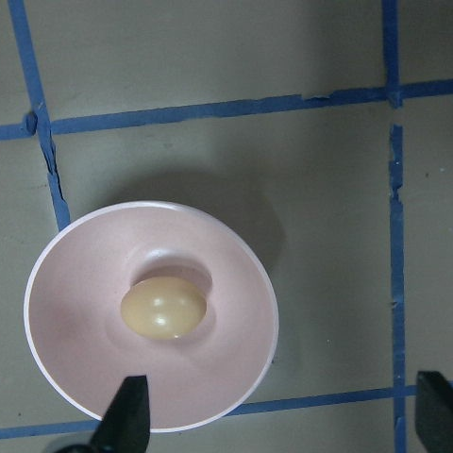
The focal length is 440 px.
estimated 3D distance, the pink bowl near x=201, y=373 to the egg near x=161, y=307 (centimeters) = 5.7
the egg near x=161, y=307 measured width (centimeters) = 4.1
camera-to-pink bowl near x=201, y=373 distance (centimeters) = 30.7
